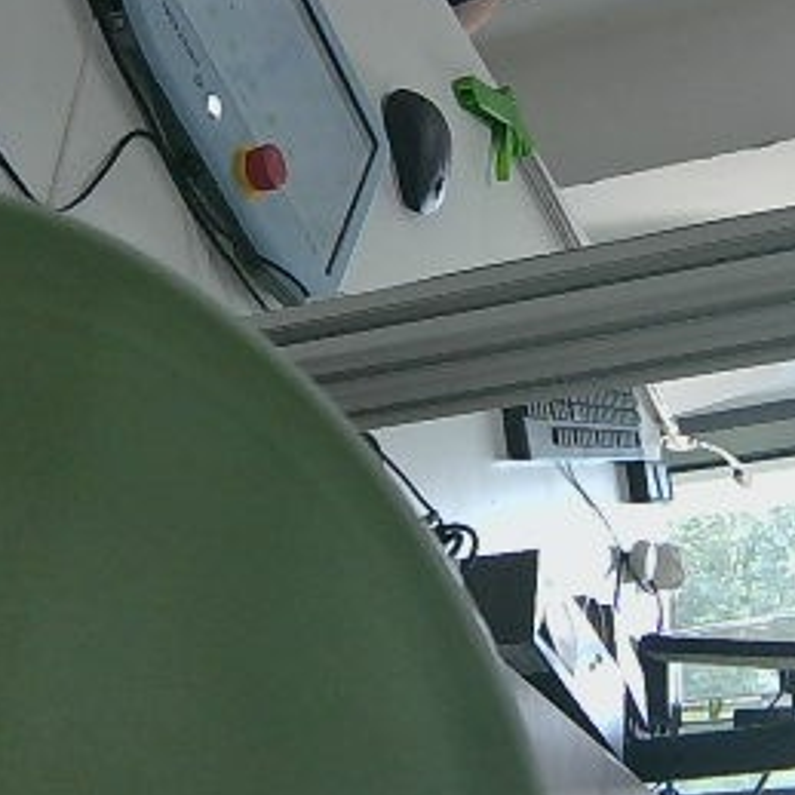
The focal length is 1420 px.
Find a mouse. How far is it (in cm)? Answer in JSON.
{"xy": [415, 124], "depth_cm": 118.9}
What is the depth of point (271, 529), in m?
0.212
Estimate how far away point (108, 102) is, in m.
0.811
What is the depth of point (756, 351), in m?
0.533
